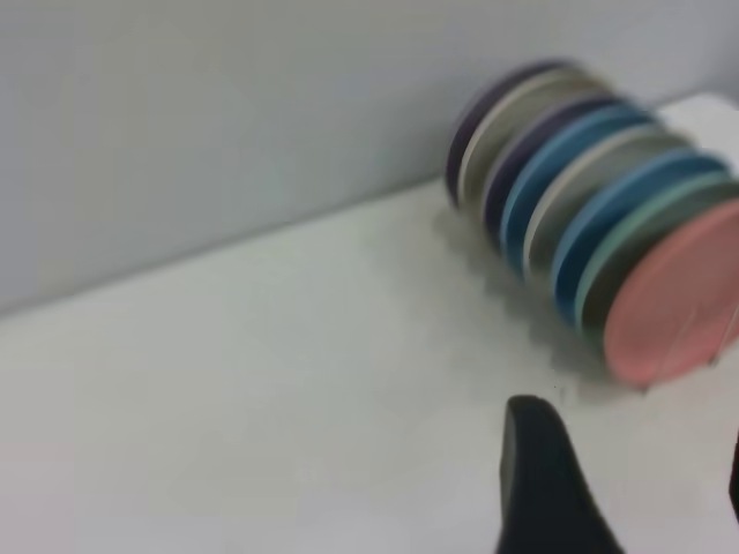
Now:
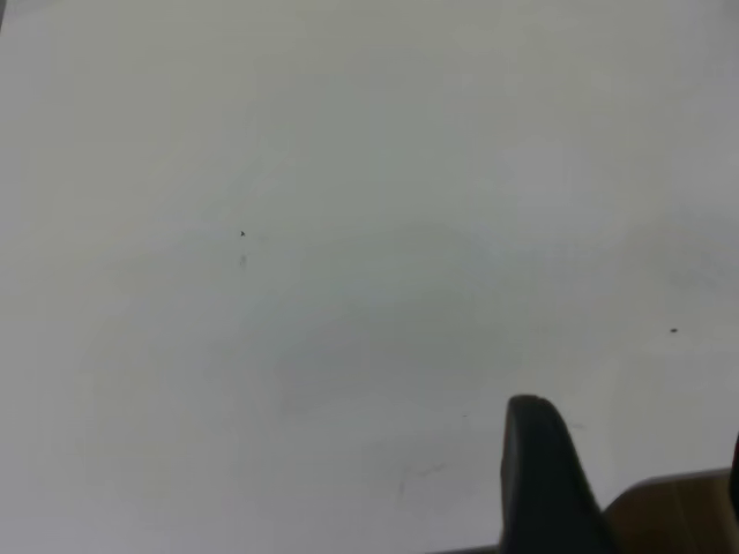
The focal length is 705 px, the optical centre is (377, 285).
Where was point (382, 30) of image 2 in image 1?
[161, 451]
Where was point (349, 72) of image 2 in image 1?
[132, 499]
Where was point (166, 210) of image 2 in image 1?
out of view
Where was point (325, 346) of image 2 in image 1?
out of view
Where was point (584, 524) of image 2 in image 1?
on the gripper
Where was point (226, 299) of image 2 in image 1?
out of view
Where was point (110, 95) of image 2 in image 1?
out of view
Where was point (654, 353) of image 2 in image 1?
out of view
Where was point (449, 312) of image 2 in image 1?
out of view
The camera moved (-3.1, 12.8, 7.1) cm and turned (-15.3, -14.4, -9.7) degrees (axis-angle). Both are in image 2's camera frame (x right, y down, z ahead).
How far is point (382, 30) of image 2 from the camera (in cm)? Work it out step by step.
In image 1: (161, 451)
Lens distortion: small
With the camera's turn undone = (161, 451) rotated by (15.3, 14.4, 9.7) degrees = (340, 235)
Parallax in y = 235 - 30 = 205 px
Pixels from centre = 235 - 285 = -50 px
Depth = (focal length * move down - pixels from centre * move ahead) / parallax = (705 * 12.8 - (-50) * 7.1) / 205 = (9024 - (-355)) / 205 = 9379 / 205 = 45.8 cm
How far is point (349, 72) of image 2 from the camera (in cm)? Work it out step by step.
In image 1: (132, 499)
Lens distortion: small
With the camera's turn undone = (132, 499) rotated by (15.3, 14.4, 9.7) degrees = (310, 273)
Parallax in y = 273 - 72 = 201 px
Pixels from centre = 273 - 285 = -12 px
Depth = (focal length * move down - pixels from centre * move ahead) / parallax = (705 * 12.8 - (-12) * 7.1) / 201 = (9024 - (-85.2)) / 201 = 9109.2 / 201 = 45.3 cm
